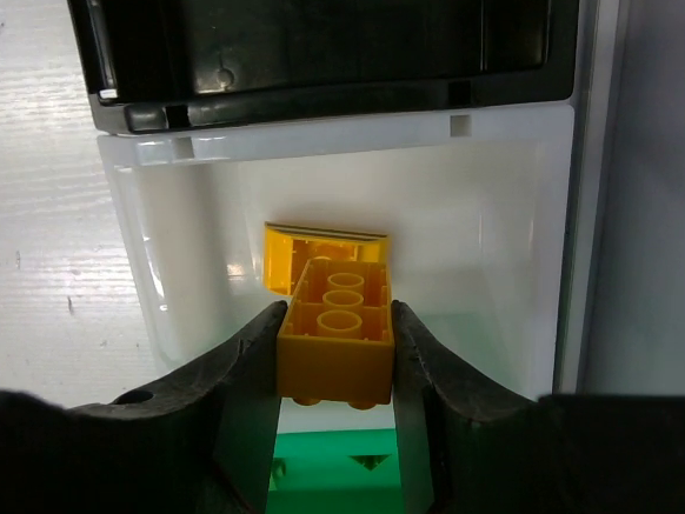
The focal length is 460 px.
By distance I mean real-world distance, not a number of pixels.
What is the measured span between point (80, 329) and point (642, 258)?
0.310 metres

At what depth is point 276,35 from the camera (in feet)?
0.683

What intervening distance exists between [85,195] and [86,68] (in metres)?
0.080

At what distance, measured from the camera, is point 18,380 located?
0.285 m

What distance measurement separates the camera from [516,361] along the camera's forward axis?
0.185 metres

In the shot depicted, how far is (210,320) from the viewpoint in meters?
0.248

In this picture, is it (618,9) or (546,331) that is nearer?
(546,331)

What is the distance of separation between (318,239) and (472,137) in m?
0.095

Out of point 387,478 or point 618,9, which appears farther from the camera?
point 387,478

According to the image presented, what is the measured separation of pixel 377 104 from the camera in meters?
0.146

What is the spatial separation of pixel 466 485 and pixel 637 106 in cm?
22.3

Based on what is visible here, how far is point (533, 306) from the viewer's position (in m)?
0.166

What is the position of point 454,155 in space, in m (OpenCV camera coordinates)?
(0.054, -0.049, 0.222)

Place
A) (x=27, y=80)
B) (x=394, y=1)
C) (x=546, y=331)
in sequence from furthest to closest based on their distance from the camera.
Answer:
(x=27, y=80) > (x=394, y=1) > (x=546, y=331)

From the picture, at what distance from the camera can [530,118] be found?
14.3cm

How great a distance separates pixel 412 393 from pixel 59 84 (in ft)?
0.750

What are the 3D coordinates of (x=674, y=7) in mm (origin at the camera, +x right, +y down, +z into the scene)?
(142, -107, 191)

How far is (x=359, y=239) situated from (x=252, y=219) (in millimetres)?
58

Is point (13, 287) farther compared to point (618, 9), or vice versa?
point (13, 287)

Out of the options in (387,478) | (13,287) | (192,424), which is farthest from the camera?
(387,478)

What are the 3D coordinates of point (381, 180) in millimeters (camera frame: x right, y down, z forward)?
(20, -38, 228)

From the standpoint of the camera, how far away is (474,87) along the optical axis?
14.1cm

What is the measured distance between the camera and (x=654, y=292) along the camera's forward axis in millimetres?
222
